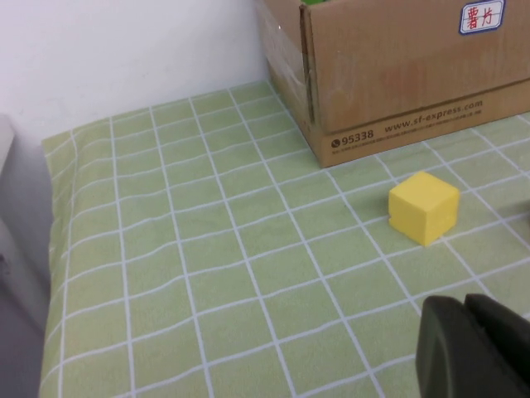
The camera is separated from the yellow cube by 37.0 centimeters.
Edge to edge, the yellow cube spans 5.7 centimeters.
